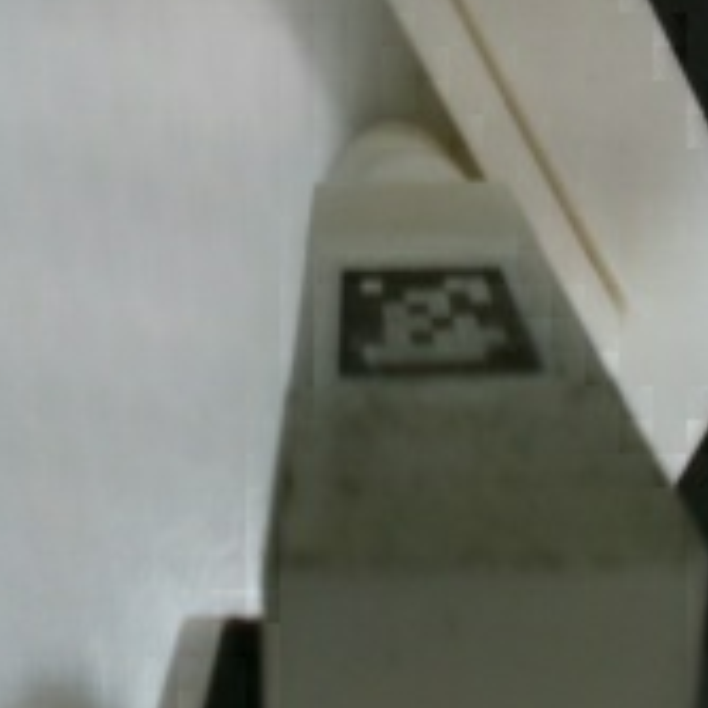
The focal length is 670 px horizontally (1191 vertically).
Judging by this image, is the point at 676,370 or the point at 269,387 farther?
the point at 269,387

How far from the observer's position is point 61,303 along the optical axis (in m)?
0.13

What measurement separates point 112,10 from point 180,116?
0.051 ft

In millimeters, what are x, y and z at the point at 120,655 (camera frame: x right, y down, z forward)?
(-49, 36, 147)

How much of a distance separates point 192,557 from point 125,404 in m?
0.02

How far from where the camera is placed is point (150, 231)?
131 mm

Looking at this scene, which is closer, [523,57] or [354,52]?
[523,57]

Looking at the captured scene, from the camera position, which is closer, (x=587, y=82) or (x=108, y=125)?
(x=587, y=82)

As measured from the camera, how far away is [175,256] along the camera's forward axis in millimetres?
132

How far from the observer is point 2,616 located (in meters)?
0.14

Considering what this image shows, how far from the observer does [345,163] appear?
4.88 inches

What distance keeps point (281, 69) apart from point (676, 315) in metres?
0.07

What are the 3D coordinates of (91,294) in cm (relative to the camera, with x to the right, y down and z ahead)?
(-5.1, -0.7, 13.3)

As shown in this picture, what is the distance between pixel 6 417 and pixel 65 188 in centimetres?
2.9

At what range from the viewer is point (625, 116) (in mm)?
104

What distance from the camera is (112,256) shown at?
0.433 feet

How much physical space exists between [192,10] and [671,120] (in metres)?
0.08

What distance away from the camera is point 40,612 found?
0.14 meters

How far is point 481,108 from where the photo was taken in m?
0.10

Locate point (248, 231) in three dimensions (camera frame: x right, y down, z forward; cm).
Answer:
(-2.1, -1.4, 13.1)

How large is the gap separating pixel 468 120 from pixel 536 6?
14 millimetres
